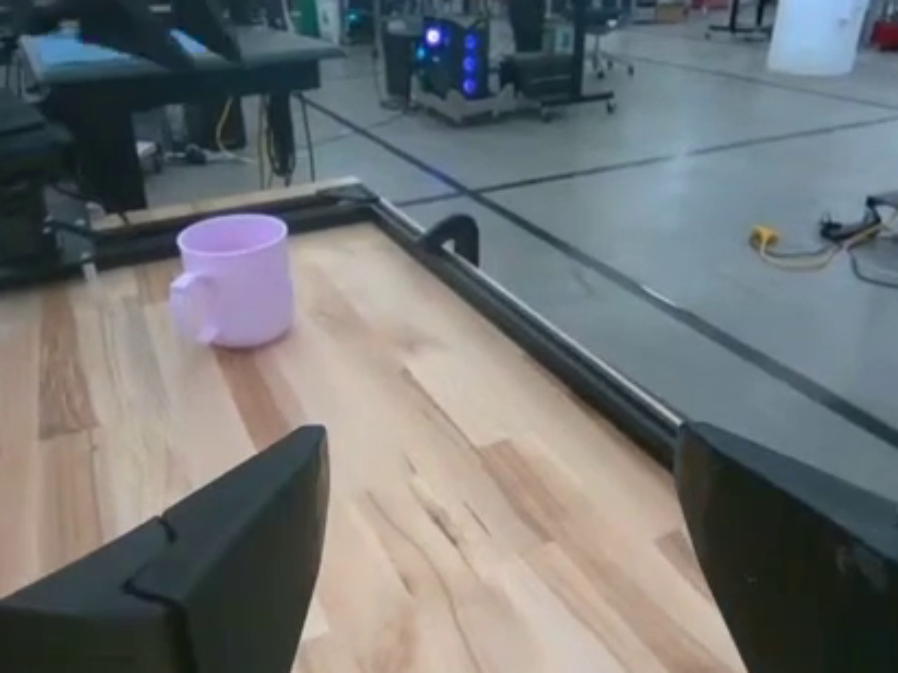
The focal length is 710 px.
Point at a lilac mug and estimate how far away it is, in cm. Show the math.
Pixel: (230, 289)
Edge pixels: (175, 280), (291, 280)
Size in pixels = 291 − 175 = 116 px
Physical size ≈ 9.1 cm
Depth = focal length × physical size / size in pixels = 710 × 9.1 / 116 = 55.7 cm
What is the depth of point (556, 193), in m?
3.51
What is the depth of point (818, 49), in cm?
510.8
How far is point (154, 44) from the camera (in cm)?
48.3
